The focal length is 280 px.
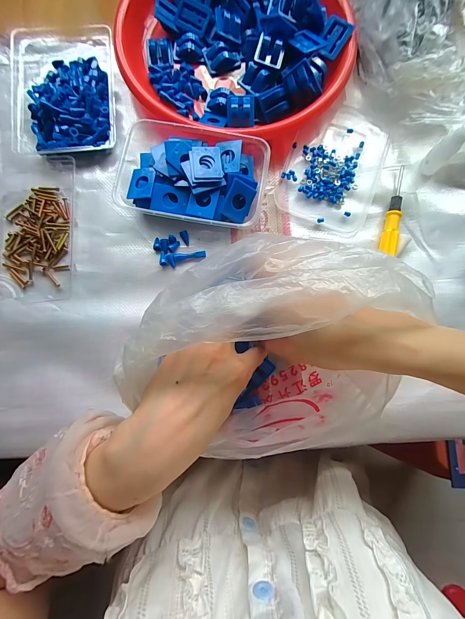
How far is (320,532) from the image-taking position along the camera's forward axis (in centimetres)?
26.3

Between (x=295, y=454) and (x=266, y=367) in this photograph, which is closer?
(x=266, y=367)

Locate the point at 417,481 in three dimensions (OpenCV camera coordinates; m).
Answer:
(0.725, 0.670, 1.121)

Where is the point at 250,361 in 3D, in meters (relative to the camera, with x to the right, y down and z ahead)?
(0.016, 0.045, 0.250)

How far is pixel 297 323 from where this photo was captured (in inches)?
7.41

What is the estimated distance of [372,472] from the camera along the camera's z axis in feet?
3.978

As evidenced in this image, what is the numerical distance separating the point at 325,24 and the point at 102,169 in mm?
339

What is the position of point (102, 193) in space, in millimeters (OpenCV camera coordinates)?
(-165, -149, 354)

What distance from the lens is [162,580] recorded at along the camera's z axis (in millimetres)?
238

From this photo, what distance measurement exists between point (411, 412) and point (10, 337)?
457 mm

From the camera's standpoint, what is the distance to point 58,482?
0.194 metres

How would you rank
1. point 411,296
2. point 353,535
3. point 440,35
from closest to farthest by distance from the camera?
point 411,296 → point 353,535 → point 440,35

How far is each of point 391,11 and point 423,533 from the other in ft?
5.006

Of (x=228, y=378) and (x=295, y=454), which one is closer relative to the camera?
(x=228, y=378)

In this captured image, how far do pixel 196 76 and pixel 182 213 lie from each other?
21.4cm

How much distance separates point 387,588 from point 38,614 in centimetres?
27.1

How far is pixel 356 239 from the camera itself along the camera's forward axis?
0.346m

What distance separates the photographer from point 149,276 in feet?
1.100

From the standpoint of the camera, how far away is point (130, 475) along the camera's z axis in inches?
7.81

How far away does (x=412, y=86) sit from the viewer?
33.4 cm

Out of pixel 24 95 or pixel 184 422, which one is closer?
pixel 184 422

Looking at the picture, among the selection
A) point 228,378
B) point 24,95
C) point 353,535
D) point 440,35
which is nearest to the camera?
point 228,378

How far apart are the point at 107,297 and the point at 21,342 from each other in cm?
10.5
